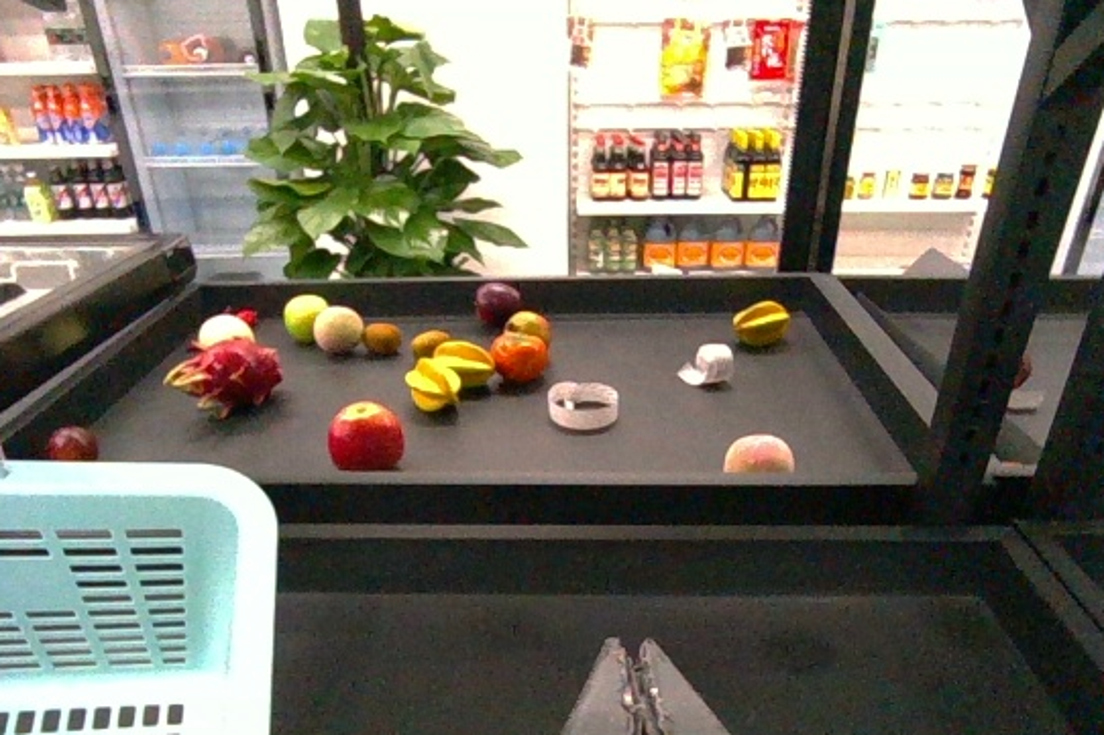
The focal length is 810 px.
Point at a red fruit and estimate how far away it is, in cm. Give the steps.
Pixel: (233, 375)
Endpoints: (196, 394), (276, 354)
Size in the image = √((276 − 196)² + (394 − 354)²) = 89 px
Actual size ≈ 12.6 cm
Depth = focal length × actual size / size in the image = 810 × 12.6 / 89 = 114.7 cm
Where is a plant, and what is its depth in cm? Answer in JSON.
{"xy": [373, 208], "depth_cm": 210.3}
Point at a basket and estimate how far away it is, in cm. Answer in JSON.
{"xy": [84, 605], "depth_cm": 43.7}
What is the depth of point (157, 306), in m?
1.370
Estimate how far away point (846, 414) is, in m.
1.112
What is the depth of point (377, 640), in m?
0.757
